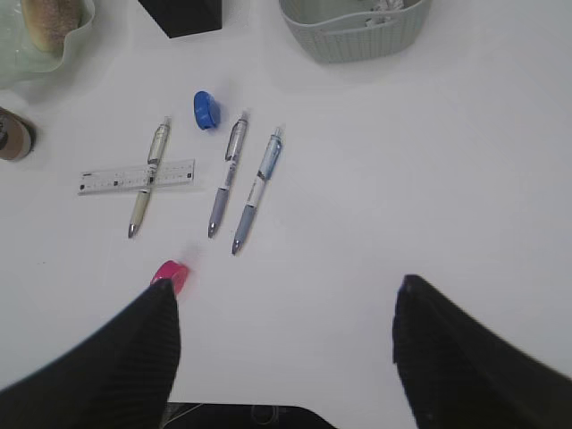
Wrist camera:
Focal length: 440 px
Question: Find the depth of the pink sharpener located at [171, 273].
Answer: 457 mm

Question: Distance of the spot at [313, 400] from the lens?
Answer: 424 mm

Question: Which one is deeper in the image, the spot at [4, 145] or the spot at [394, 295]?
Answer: the spot at [4, 145]

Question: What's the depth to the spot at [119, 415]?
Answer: 81 mm

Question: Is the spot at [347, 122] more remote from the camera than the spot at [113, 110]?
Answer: no

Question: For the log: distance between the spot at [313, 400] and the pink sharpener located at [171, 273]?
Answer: 190 mm

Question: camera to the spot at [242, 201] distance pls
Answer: 489 mm

